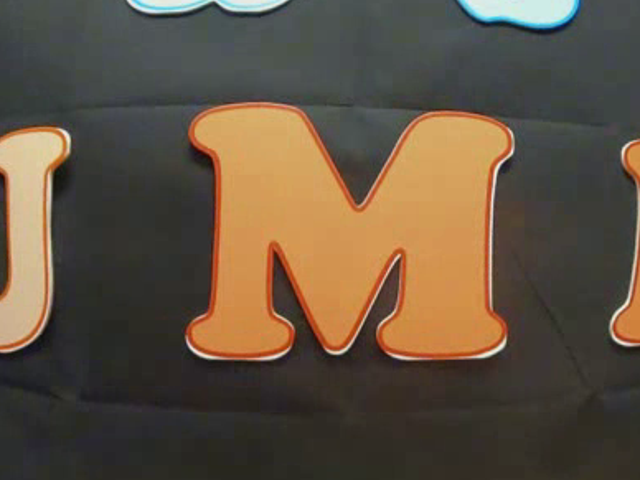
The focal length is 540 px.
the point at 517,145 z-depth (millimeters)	413
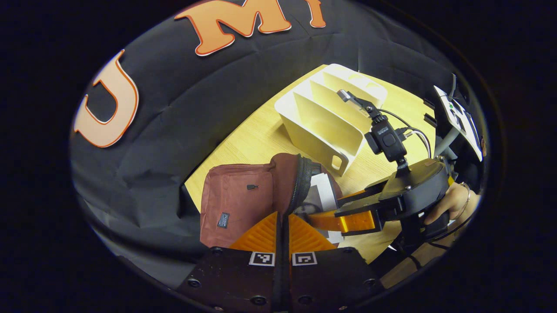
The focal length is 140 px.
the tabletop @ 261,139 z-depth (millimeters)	559
